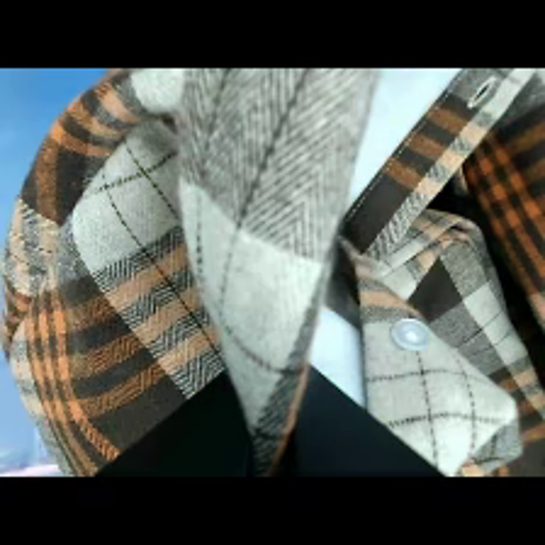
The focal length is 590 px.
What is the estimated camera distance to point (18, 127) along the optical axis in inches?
13.78

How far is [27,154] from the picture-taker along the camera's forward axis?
0.353 metres

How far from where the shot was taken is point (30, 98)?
1.137 ft
